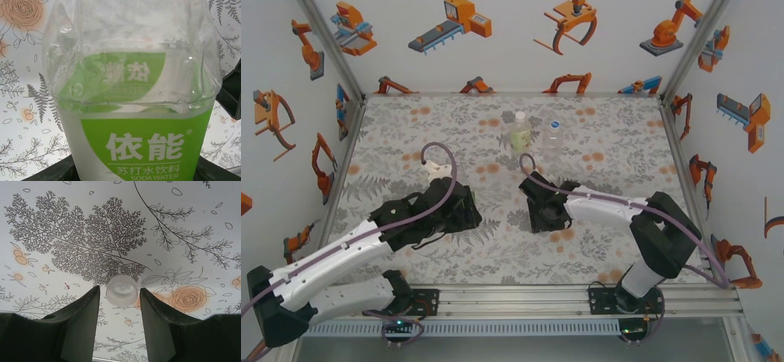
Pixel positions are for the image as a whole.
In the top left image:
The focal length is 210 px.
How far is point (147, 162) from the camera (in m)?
0.075
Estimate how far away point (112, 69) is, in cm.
6.5
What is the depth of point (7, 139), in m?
0.255
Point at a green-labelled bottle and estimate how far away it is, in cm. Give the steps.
Position in the image: (134, 151)
Endpoints: (59, 115), (209, 115)
Size in the image = 209 - 59 = 150 px
Physical size ≈ 5.1 cm
Distance = focal length * physical size / size in the image = 210 * 5.1 / 150 = 7.1 cm
